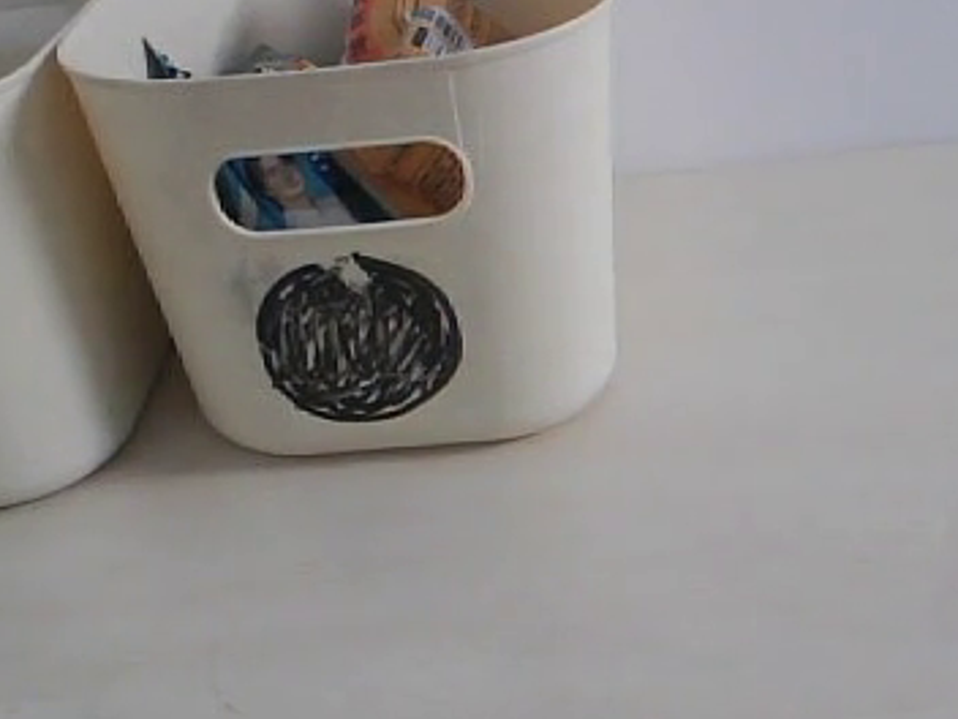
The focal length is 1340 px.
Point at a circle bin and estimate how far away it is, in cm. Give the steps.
Position in the image: (507, 276)
Edges: (113, 179), (611, 176)
Apparent span = √((611 - 113)² + (179 - 176)²) = 498 px
Real span ≈ 15.9 cm
Distance from the camera = focal length × real span / apparent span = 1340 × 15.9 / 498 = 42.8 cm
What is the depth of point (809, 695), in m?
0.369
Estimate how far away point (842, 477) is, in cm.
44.8
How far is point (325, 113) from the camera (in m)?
0.394
